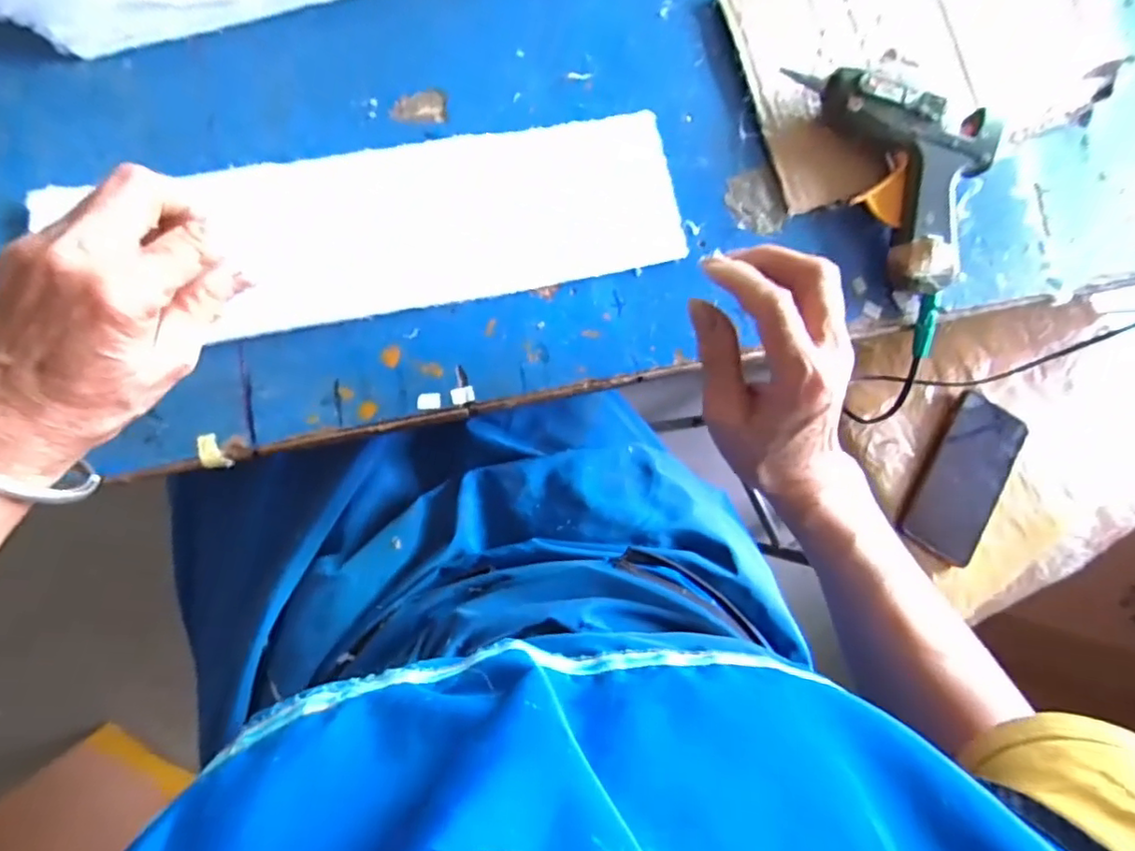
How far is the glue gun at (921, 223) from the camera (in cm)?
35.9
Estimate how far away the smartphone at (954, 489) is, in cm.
60.8
